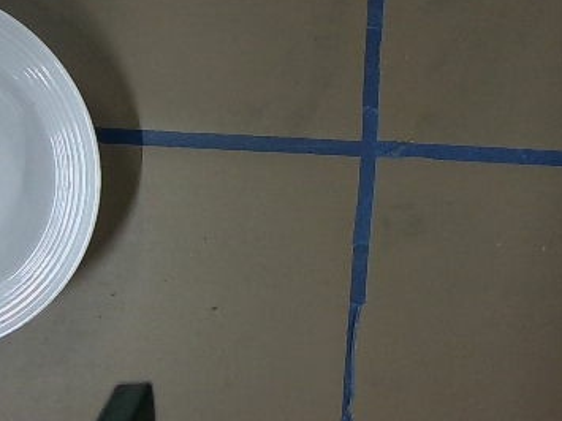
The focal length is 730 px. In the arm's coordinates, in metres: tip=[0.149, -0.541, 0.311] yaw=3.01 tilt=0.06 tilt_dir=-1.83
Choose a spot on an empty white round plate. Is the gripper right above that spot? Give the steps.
Empty white round plate: pixel (81, 179)
Where the gripper would land: (337, 201)
Gap right in the picture ≈ -0.156 m
Gap up in the picture ≈ 0.021 m
Picture right, in the arm's axes = (cos(yaw), sin(yaw)) = (cos(3.01), sin(3.01)) = (-0.991, 0.131)
Picture up, in the arm's axes = (-sin(yaw), cos(yaw)) = (-0.131, -0.991)
Move = gap right · picture right + gap up · picture up = -0.156 · (-0.991, 0.131) + 0.021 · (-0.131, -0.991) = (0.152, -0.041) m
Target = tip + move = (0.149, -0.541) + (0.152, -0.041) = (0.301, -0.582) m
Length of the move = √(0.152² + (-0.041)²) = 0.157 m
Lined up (within 0.02 m)? 0.157 ≥ 0.02, so no
